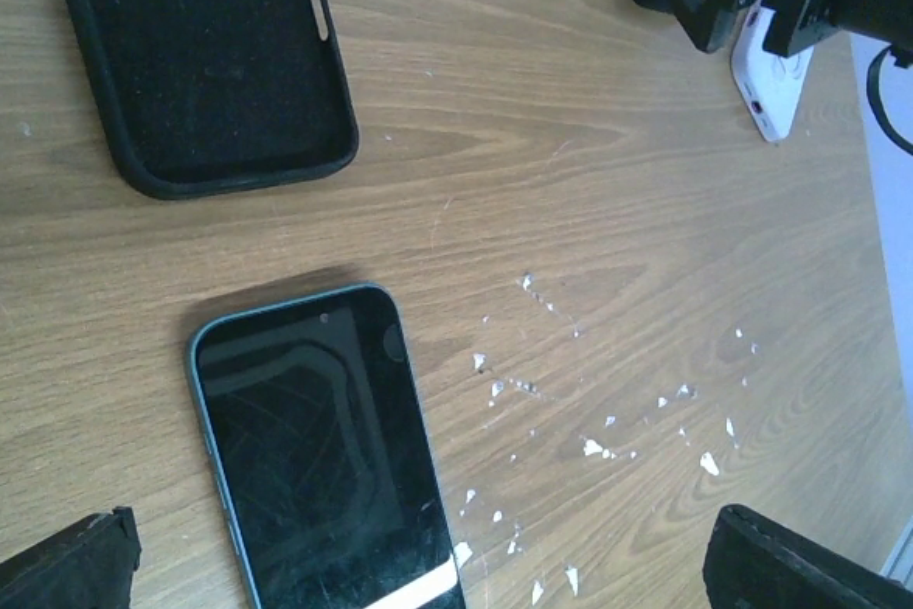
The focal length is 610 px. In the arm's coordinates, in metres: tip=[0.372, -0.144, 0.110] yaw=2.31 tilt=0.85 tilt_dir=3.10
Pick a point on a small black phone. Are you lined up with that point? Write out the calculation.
Small black phone: pixel (308, 401)
Going straight down, the gripper lands at: (201, 484)
Gap right in the picture ~ 0.029 m
Gap up in the picture ~ 0.023 m
Picture right, in the arm's axes = (cos(yaw), sin(yaw)) = (cos(2.31), sin(2.31)) = (-0.674, 0.739)
Picture up, in the arm's axes = (-sin(yaw), cos(yaw)) = (-0.739, -0.674)
Move = gap right * picture right + gap up * picture up = 0.029 * (-0.674, 0.739) + 0.023 * (-0.739, -0.674) = (-0.037, 0.006) m
Goal = tip + move = (0.372, -0.144) + (-0.037, 0.006) = (0.335, -0.138) m
Length of the move = sqrt((-0.037)**2 + 0.006**2) = 0.037 m
Lined up (within 0.02 m)? 0.037 >= 0.02, so no
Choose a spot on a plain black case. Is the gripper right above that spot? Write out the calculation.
Plain black case: pixel (221, 89)
Going straight down, the gripper lands at: (201, 484)
Gap right in the picture ~ -0.001 m
Gap up in the picture ~ 0.115 m
Picture right, in the arm's axes = (cos(yaw), sin(yaw)) = (cos(2.31), sin(2.31)) = (-0.674, 0.739)
Picture up, in the arm's axes = (-sin(yaw), cos(yaw)) = (-0.739, -0.674)
Move = gap right * picture right + gap up * picture up = -0.001 * (-0.674, 0.739) + 0.115 * (-0.739, -0.674) = (-0.084, -0.078) m
Goal = tip + move = (0.372, -0.144) + (-0.084, -0.078) = (0.288, -0.222) m
Length of the move = sqrt((-0.084)**2 + (-0.078)**2) = 0.115 m
Lined up (within 0.02 m)? 0.115 >= 0.02, so no
